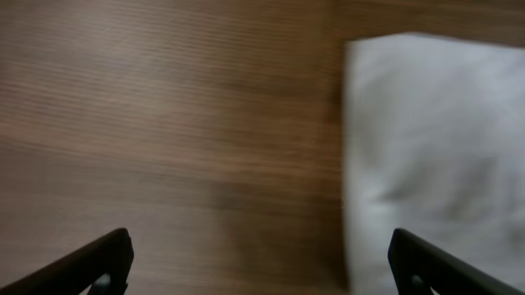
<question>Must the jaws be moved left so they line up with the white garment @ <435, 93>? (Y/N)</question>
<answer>N</answer>
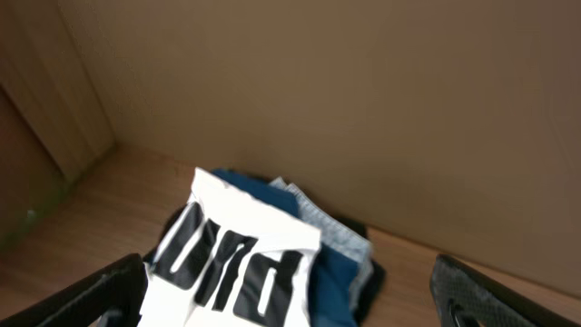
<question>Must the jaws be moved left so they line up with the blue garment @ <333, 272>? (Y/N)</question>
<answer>N</answer>
